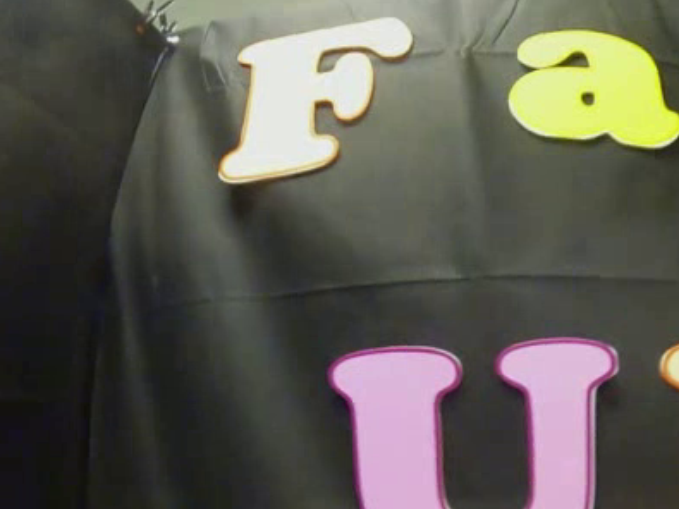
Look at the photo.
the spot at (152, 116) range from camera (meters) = 0.877
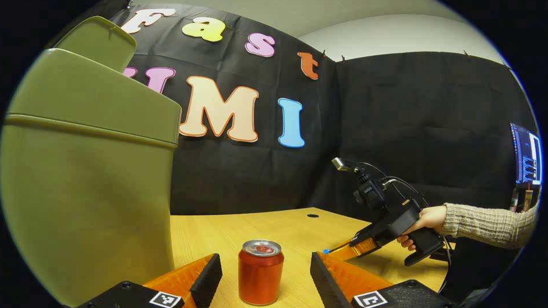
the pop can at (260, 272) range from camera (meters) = 0.186
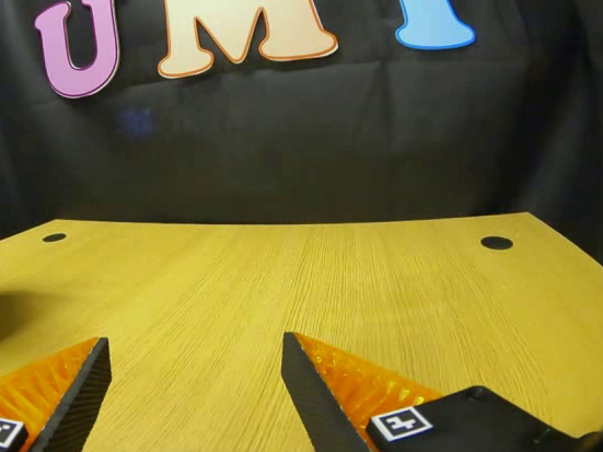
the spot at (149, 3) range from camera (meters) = 0.539
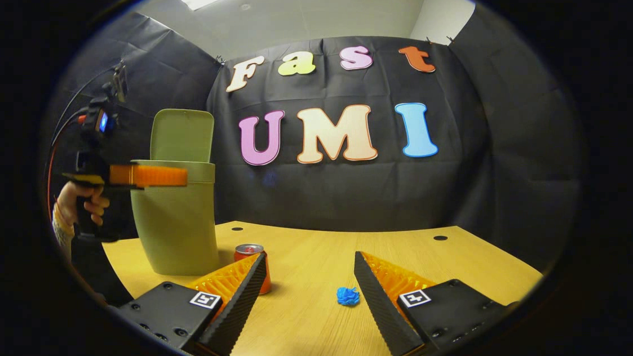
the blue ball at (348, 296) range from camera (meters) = 0.241
